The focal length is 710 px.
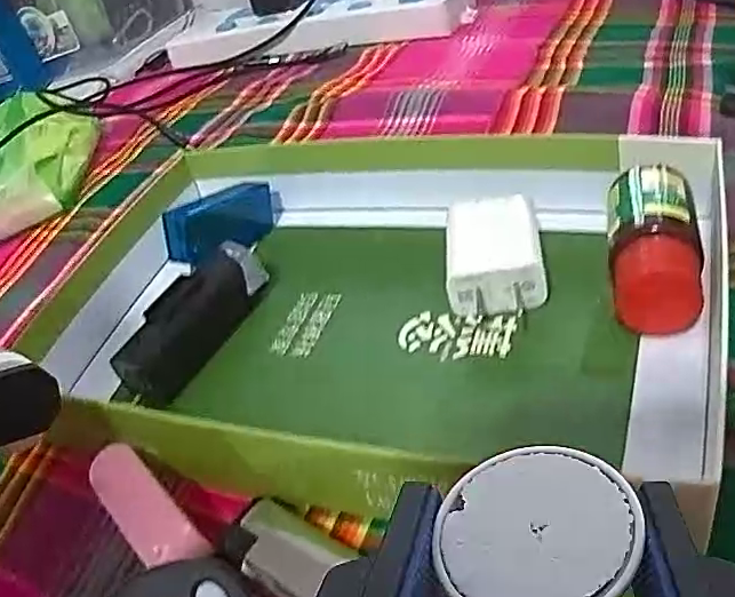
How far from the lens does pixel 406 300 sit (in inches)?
9.96

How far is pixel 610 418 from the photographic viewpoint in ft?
0.622

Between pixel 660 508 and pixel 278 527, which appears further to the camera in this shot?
pixel 278 527

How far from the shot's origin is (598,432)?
18.7cm

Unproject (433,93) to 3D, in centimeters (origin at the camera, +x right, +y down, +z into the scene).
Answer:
(3.3, -11.3, 37.5)

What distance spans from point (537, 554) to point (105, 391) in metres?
0.208

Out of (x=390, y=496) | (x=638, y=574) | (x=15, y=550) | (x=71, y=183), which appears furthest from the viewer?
(x=71, y=183)

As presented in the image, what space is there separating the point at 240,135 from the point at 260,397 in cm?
21.8

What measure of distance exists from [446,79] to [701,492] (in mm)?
325

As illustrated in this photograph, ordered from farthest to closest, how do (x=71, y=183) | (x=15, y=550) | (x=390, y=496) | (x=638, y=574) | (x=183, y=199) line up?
(x=71, y=183) → (x=183, y=199) → (x=15, y=550) → (x=390, y=496) → (x=638, y=574)

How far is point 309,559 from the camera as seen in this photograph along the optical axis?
172 millimetres

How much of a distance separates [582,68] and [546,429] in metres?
0.261

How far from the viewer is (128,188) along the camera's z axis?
40.4 centimetres

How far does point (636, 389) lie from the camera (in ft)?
0.638

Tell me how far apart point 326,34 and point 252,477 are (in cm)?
38.5

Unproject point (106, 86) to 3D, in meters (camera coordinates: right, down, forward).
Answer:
(-0.252, -0.196, 0.611)

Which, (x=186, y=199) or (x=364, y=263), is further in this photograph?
(x=186, y=199)

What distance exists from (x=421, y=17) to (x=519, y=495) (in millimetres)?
416

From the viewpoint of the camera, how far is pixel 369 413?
0.217 meters

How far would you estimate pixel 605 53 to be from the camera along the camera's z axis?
38.9cm

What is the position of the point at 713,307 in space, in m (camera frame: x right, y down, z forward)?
(0.101, 0.002, 0.188)

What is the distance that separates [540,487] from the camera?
107 mm

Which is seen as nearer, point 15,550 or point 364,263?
point 15,550
